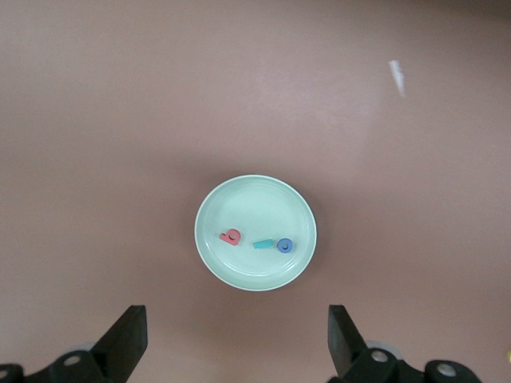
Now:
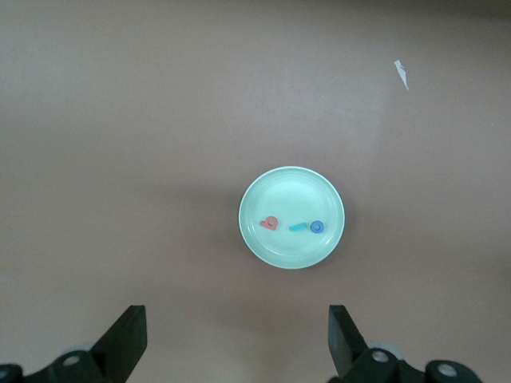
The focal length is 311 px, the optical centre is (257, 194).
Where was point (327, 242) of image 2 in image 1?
[295, 263]
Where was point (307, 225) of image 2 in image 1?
[274, 242]
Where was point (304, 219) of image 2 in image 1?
[271, 235]
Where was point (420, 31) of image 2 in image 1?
[424, 27]
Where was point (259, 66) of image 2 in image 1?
[231, 52]
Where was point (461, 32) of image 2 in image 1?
[471, 33]
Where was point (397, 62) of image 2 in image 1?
[393, 63]
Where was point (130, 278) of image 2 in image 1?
[69, 285]
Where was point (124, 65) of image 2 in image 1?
[68, 34]
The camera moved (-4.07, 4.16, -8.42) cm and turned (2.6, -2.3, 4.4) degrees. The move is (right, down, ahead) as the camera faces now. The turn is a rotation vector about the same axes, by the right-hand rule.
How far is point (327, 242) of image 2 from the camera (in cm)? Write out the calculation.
In image 1: (295, 263)
Lens distortion: small
Corrected for the turn = (295, 263) rotated by (-2.6, 2.3, -4.4) degrees = (314, 275)
Parallax in y = 275 - 242 = 33 px
Pixels from centre = 275 - 194 = 81 px
Depth = (focal length × move down - pixels from centre × move ahead) / parallax = (311 × 4.16 - 81 × (-8.42)) / 33 = (1293.76 - (-682.02)) / 33 = 1975.78 / 33 = 59.9 cm
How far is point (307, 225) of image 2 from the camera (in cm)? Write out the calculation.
In image 1: (274, 242)
Lens distortion: small
Corrected for the turn = (274, 242) rotated by (-2.6, 2.3, -4.4) degrees = (291, 255)
Parallax in y = 255 - 225 = 30 px
Pixels from centre = 255 - 194 = 61 px
Depth = (focal length × move down - pixels from centre × move ahead) / parallax = (311 × 4.16 - 61 × (-8.42)) / 30 = (1293.76 - (-513.62)) / 30 = 1807.38 / 30 = 60.2 cm
